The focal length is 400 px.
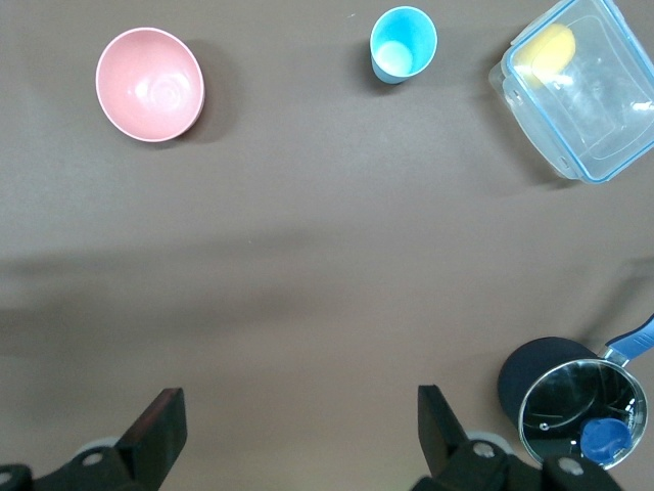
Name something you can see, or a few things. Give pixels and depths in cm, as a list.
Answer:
- saucepan (572, 399): 58.0 cm

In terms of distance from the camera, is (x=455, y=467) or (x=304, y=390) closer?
(x=455, y=467)

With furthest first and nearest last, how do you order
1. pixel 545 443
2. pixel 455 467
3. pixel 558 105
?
pixel 545 443, pixel 558 105, pixel 455 467

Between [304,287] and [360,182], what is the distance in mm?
173

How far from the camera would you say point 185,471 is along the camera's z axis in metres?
0.642

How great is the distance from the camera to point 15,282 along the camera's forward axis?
1.924 feet

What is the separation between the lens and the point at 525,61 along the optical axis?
0.466m

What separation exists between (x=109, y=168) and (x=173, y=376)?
0.326 meters

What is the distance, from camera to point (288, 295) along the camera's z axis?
0.586 m

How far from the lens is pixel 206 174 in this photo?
1.824 feet

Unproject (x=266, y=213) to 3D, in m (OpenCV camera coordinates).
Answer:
(-0.090, -0.048, 0.565)

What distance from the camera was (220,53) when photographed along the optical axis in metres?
0.527

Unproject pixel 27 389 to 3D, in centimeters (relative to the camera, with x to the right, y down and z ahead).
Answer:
(-47.7, 22.4, 61.8)

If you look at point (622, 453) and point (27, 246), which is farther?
point (27, 246)

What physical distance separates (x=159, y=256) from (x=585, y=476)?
1.894 feet

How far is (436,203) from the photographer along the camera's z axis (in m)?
0.559

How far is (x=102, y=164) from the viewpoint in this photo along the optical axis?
1.820ft

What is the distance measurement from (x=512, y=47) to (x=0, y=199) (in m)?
0.716
